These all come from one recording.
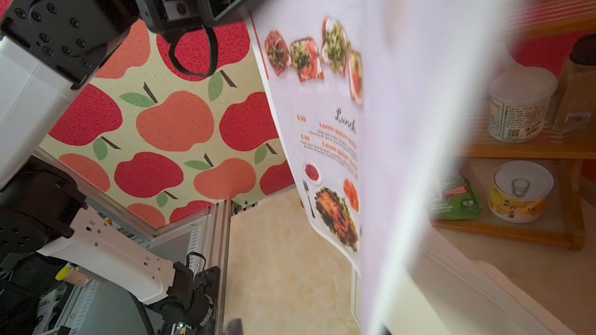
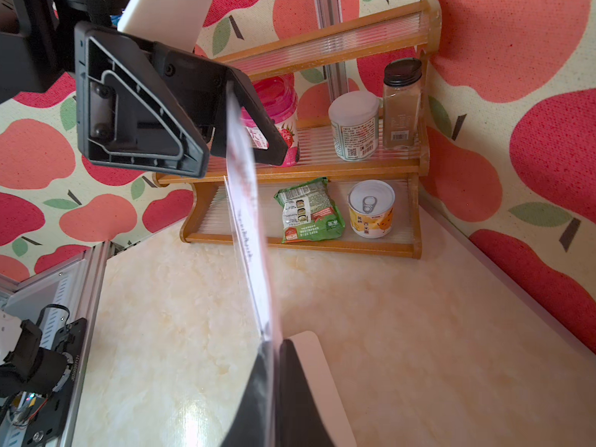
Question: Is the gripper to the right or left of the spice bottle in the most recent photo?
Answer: Left

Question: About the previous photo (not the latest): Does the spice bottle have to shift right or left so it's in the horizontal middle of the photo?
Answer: Left

